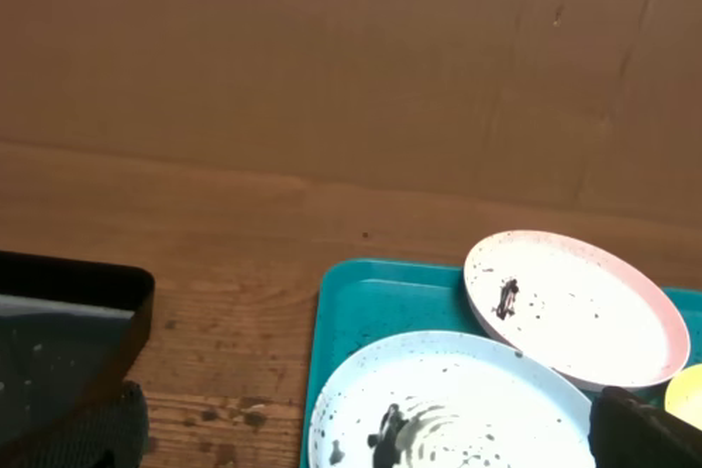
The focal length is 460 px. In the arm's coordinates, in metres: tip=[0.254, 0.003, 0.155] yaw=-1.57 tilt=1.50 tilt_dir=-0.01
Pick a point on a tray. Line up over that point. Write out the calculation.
Tray: pixel (357, 296)
Spot straight below the gripper: below the picture
Error right in the picture ≈ 0.013 m
Error up in the picture ≈ 0.255 m
Picture right, in the arm's axes = (cos(yaw), sin(yaw)) = (cos(-1.57), sin(-1.57)) = (0.001, -1.000)
Picture up, in the arm's axes = (-sin(yaw), cos(yaw)) = (1.000, 0.001)
Move = error right · picture right + error up · picture up = 0.013 · (0.001, -1.000) + 0.255 · (1.000, 0.001) = (0.255, -0.013) m
Target = tip + move = (0.254, 0.003) + (0.255, -0.013) = (0.509, -0.010) m
Length of the move = √(0.255² + (-0.013)²) = 0.255 m
Lined up already (within 0.02 m)? 0.255 ≥ 0.02, so no
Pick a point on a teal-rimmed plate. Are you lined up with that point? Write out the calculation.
Teal-rimmed plate: pixel (453, 412)
Spot straight below the gripper: below the picture
Error right in the picture ≈ 0.080 m
Error up in the picture ≈ 0.139 m
Picture right, in the arm's axes = (cos(yaw), sin(yaw)) = (cos(-1.57), sin(-1.57)) = (0.001, -1.000)
Picture up, in the arm's axes = (-sin(yaw), cos(yaw)) = (1.000, 0.001)
Move = error right · picture right + error up · picture up = 0.080 · (0.001, -1.000) + 0.139 · (1.000, 0.001) = (0.139, -0.080) m
Target = tip + move = (0.254, 0.003) + (0.139, -0.080) = (0.393, -0.077) m
Length of the move = √(0.139² + (-0.080)²) = 0.160 m
Lined up (within 0.02 m)? 0.160 ≥ 0.02, so no
